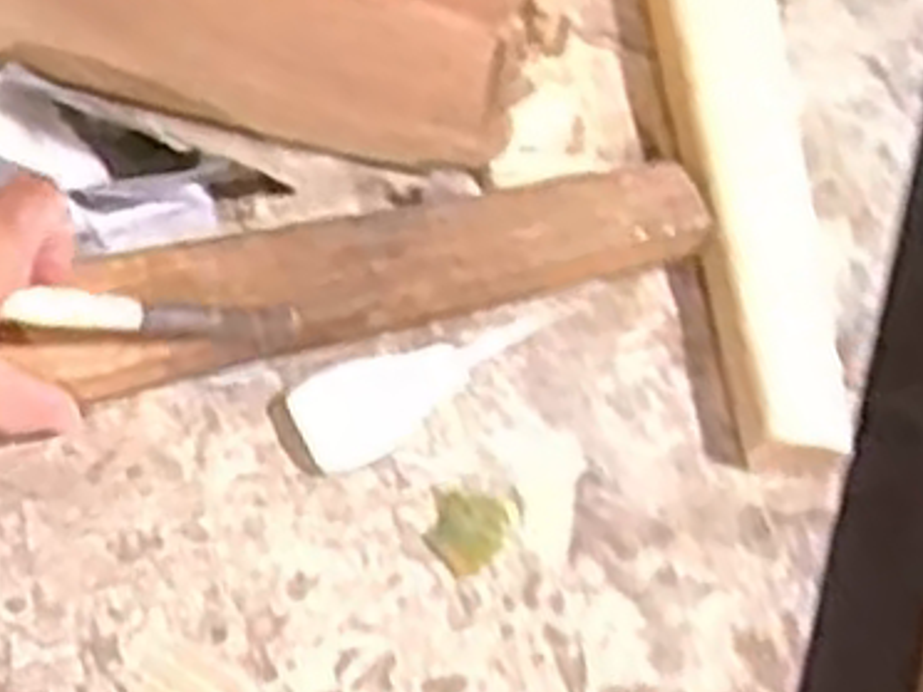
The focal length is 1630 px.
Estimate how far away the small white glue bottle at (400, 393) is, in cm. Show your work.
Edge pixels: (294, 446), (546, 308)
Real size ≈ 9.8 cm
Apparent size = sqrt((546 - 294)^2 + (446 - 308)^2) = 287 px
Distance = focal length * real size / apparent size = 1630 * 9.8 / 287 = 55.7 cm
